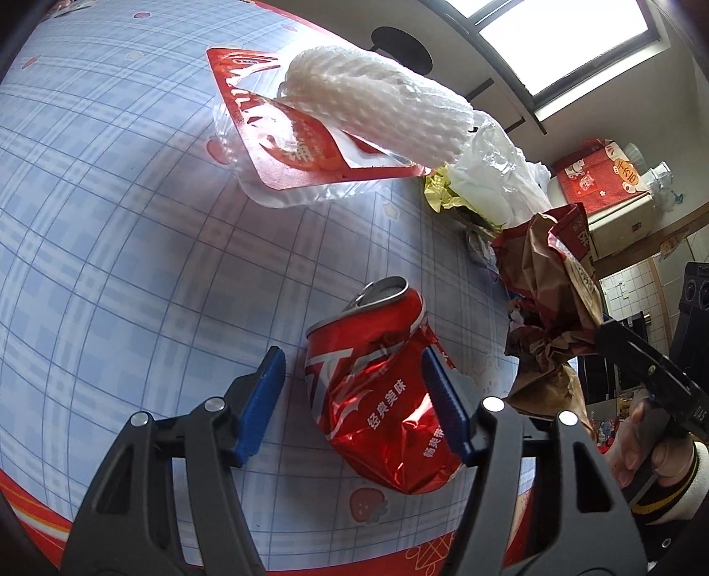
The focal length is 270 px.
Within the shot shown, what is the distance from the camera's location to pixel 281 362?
113 mm

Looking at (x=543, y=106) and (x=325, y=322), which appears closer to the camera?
(x=325, y=322)

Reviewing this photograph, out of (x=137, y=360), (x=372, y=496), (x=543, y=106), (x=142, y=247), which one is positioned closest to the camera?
(x=137, y=360)

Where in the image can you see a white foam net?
(377, 107)

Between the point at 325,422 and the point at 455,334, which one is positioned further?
the point at 455,334

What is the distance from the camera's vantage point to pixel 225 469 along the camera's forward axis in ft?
0.175

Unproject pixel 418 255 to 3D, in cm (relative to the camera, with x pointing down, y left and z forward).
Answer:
(-3.3, -7.5, 31.5)

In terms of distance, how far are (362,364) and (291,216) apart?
15.0 cm

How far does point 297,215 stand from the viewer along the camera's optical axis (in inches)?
9.36

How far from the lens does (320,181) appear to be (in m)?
0.166

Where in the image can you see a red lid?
[284,151]

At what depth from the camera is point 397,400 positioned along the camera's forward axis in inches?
6.29

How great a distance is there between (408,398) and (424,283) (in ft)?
0.551

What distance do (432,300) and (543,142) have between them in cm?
170.6

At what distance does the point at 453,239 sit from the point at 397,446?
308 mm

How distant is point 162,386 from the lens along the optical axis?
5.22 inches

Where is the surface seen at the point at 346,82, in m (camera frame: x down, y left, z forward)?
(-0.158, 0.006, 0.171)

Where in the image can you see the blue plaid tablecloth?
[111, 244]

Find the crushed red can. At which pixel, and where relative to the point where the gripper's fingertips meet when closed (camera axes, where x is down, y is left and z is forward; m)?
[381,399], offset (0.037, -0.017, 0.028)

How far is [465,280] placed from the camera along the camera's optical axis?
35.9 centimetres

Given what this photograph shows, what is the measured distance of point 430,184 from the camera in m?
0.347
